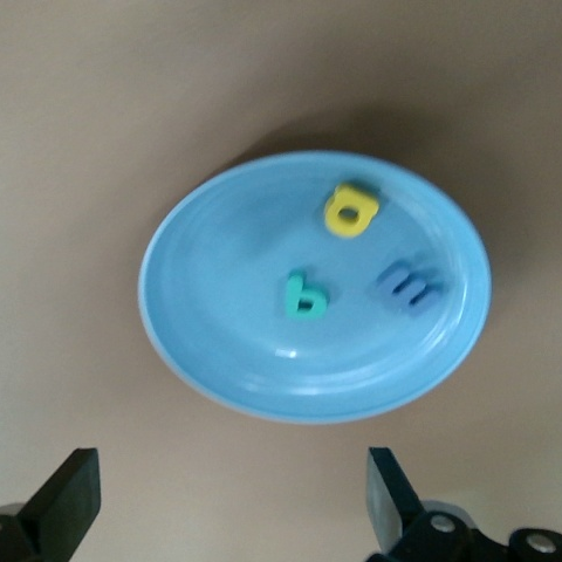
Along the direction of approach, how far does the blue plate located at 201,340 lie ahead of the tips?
131 mm
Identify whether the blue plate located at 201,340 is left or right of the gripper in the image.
Left
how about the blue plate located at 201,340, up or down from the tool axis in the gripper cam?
Up
